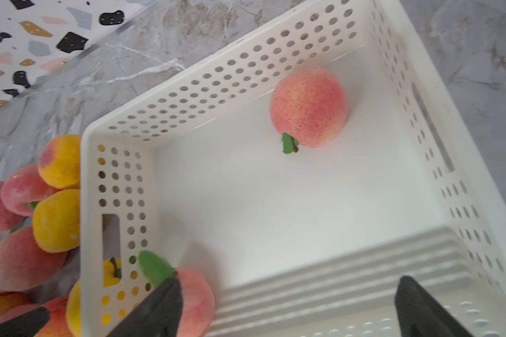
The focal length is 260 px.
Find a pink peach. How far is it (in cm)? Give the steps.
Position in the image: (308, 107)
Opposite edges: (276, 87), (344, 123)
Size in pixels = sqrt((344 - 276)^2 + (123 - 87)^2) = 77 px
Actual size: about 6.7 cm
Distance from the camera = focal length * actual size / size in pixels = 260 * 6.7 / 77 = 22.6 cm
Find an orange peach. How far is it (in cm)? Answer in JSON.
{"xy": [58, 165], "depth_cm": 32.5}
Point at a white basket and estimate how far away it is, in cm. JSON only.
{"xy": [303, 231], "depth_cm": 25.9}
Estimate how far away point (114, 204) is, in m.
0.287
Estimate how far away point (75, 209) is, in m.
0.317
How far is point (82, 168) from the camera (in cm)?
27.1
